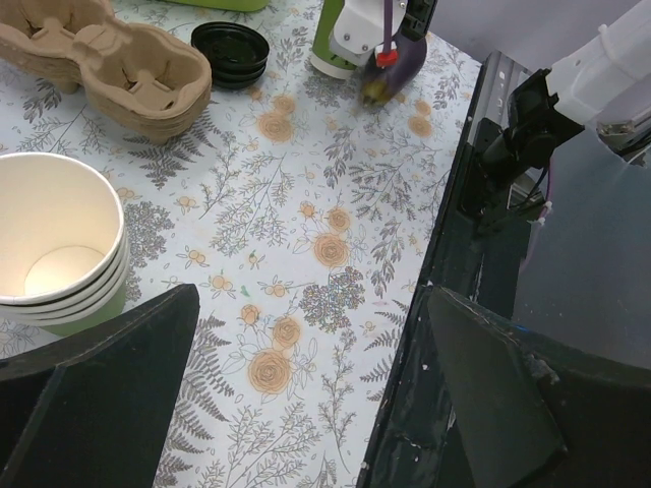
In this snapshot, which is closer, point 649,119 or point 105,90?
point 105,90

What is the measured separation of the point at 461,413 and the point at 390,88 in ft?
1.622

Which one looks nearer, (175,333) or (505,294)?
(175,333)

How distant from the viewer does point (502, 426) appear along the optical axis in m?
0.092

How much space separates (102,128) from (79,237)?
6.85 inches

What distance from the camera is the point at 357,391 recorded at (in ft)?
1.278

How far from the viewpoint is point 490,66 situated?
70.8 cm

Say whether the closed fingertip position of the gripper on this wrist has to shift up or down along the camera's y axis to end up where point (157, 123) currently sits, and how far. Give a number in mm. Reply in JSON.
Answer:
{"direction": "up", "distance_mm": 134}

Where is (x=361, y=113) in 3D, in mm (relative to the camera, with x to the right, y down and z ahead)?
(61, -186, 551)

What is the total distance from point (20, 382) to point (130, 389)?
0.125 ft

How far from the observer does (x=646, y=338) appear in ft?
1.820

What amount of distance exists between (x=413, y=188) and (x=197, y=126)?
27.9 centimetres

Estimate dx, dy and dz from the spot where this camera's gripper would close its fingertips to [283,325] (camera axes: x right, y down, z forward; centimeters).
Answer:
(-3.2, 5.9, 24.3)

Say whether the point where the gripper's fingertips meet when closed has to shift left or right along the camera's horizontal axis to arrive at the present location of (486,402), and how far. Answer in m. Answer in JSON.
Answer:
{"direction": "right", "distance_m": 0.045}

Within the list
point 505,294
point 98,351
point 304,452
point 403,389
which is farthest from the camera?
point 505,294

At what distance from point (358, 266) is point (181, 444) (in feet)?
0.802

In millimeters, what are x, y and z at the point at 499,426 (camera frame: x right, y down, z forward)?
(43, 43, 94)

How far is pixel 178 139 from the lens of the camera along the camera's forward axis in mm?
441

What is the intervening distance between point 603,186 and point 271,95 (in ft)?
1.892

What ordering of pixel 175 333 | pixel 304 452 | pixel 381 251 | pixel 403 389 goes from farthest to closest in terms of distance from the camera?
pixel 381 251 → pixel 403 389 → pixel 304 452 → pixel 175 333

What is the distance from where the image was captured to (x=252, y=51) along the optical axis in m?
0.502

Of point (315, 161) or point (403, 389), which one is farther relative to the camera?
point (315, 161)

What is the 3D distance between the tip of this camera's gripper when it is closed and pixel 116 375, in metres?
0.075

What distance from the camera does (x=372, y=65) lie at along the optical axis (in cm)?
52.7

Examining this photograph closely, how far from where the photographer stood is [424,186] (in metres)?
0.532

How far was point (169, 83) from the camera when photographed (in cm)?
42.7

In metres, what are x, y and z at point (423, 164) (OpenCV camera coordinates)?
(0.146, -0.115, 0.550)
